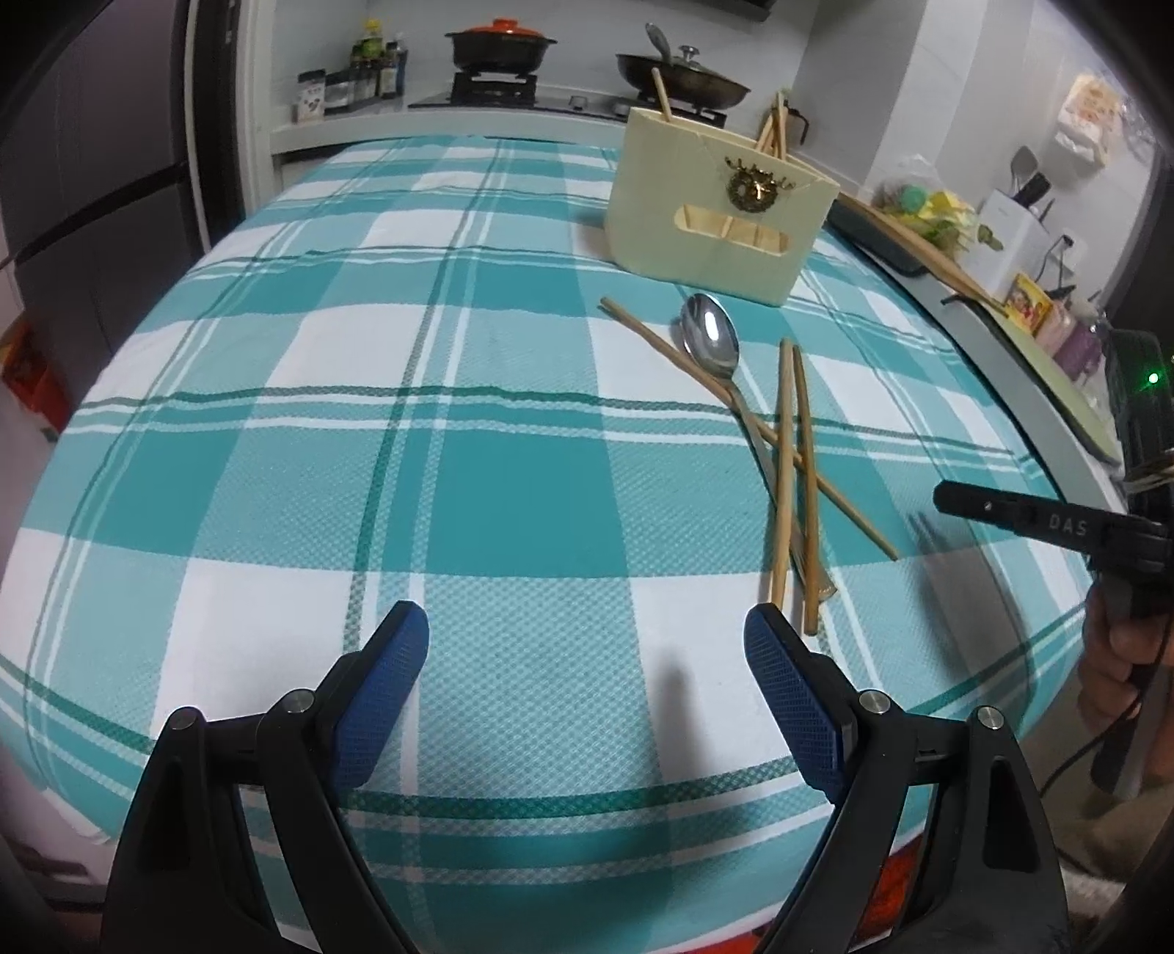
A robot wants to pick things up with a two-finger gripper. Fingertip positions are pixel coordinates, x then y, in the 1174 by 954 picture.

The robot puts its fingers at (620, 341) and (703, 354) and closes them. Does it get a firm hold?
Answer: No

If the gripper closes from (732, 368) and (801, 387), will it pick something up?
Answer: No

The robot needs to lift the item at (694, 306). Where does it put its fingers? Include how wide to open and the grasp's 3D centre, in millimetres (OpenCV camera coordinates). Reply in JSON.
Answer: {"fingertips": [[664, 333], [746, 349]], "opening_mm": 57, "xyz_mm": [77, -89, 263]}

